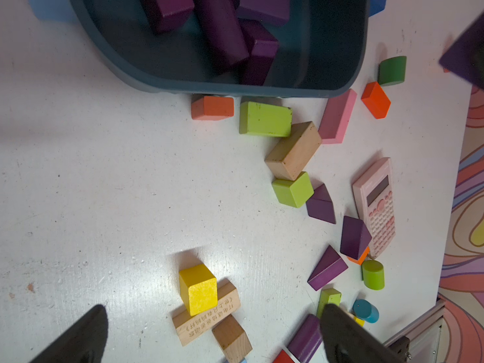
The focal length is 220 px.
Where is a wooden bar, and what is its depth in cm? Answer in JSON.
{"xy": [208, 320], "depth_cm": 23.3}
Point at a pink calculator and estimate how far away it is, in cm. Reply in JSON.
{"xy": [376, 204], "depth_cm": 34.5}
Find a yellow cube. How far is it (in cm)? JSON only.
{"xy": [197, 289], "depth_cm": 20.4}
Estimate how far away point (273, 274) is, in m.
0.287
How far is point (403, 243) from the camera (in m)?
0.438
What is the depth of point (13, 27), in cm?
14.4
